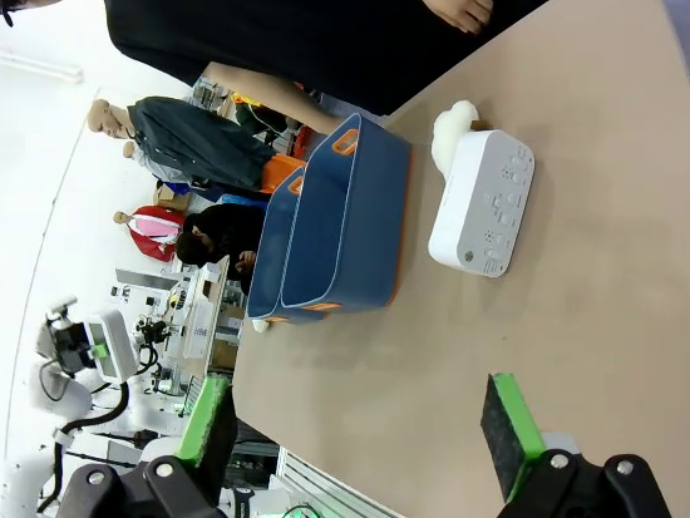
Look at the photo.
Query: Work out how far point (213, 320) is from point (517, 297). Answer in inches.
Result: 74.6 inches
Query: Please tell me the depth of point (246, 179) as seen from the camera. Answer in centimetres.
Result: 206.6 centimetres
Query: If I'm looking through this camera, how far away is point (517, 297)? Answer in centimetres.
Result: 40.5 centimetres
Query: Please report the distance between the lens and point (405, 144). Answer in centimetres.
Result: 64.9 centimetres
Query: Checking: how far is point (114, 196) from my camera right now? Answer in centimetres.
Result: 406.7 centimetres
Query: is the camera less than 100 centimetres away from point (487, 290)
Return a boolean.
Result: True
